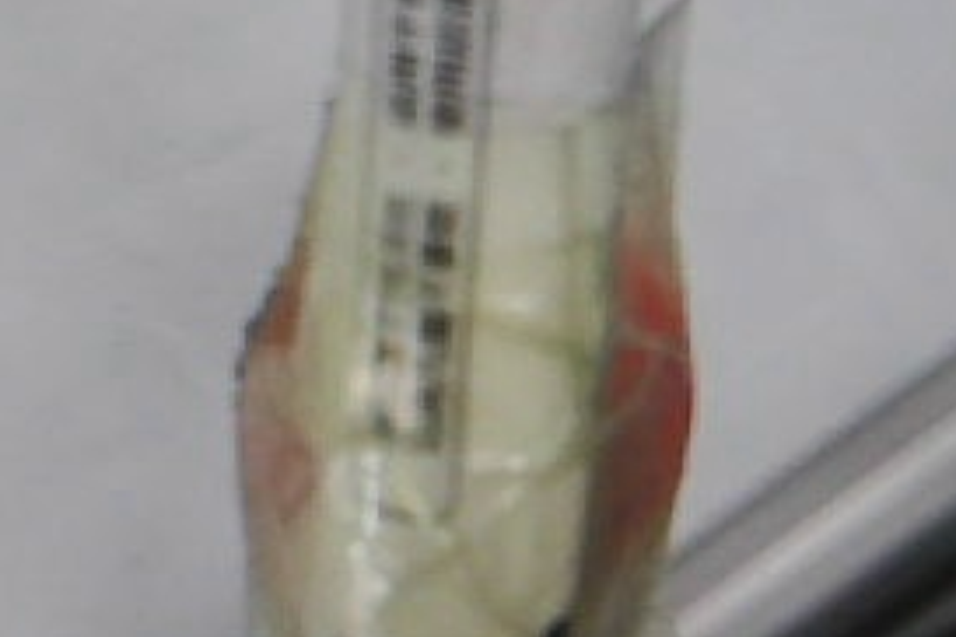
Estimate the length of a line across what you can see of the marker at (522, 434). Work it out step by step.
Real size ≈ 2.5 cm
Edge pixels: (239, 434), (688, 434)
Size in the image = 688 - 239 = 449 px
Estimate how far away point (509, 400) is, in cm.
8.6
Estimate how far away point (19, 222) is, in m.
0.175
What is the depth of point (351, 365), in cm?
8.8
